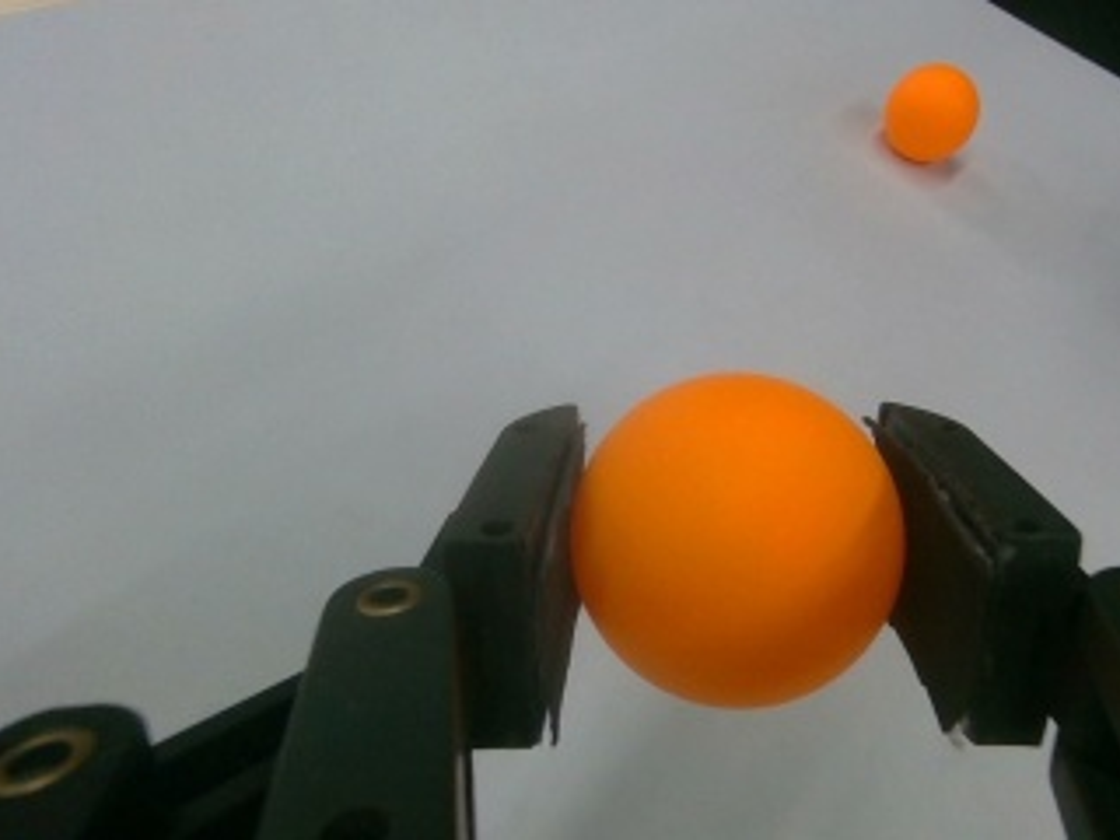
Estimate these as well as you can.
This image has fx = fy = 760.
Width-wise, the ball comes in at 3.9 centimetres.
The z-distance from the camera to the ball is 31.9 centimetres.
